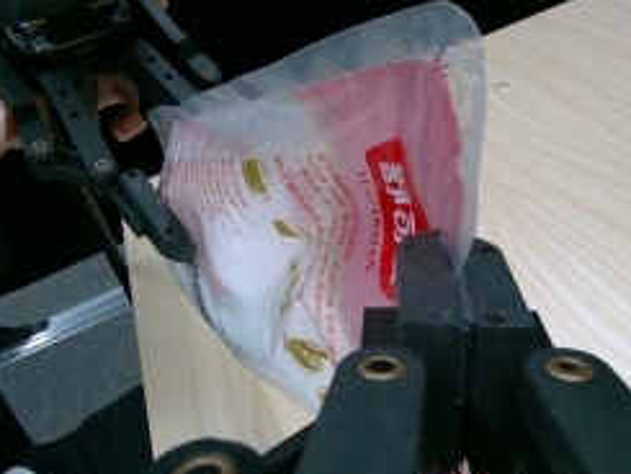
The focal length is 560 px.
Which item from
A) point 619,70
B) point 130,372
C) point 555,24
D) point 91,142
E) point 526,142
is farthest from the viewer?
point 130,372

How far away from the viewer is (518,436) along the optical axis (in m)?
0.07

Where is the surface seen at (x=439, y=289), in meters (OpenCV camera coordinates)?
(0.019, 0.008, 0.085)

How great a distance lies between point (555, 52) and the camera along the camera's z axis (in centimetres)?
54.5

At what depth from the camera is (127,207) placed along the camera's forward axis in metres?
0.23

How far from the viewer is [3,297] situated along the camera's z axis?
159.4 cm

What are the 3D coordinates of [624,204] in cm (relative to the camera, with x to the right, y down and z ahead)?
(21.6, -2.3, 36.4)

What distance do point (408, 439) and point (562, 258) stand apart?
32.7cm

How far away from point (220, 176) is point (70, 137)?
0.07m

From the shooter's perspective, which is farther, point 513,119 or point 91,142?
point 513,119

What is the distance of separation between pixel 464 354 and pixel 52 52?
8.71 inches

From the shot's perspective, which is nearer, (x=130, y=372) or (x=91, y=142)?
(x=91, y=142)

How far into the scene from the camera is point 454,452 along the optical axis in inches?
3.10

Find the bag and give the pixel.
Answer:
(333, 233)

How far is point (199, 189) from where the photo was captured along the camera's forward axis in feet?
0.69

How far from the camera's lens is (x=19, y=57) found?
23.7cm

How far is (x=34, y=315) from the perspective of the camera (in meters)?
1.50

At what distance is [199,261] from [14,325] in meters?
1.44
